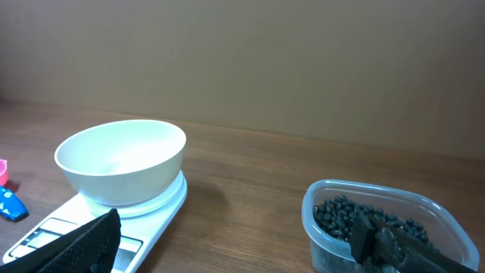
If the hand sits mid-frame, which side of it, left or right, has more room to spare because of the scale located at (x=147, y=216)?
A) left
B) right
Answer:
B) right
Measuring x from the photo's centre, increasing to the left, is the scale located at (x=147, y=216)'s horizontal error positive or negative?
A) positive
B) negative
Answer:
A) positive
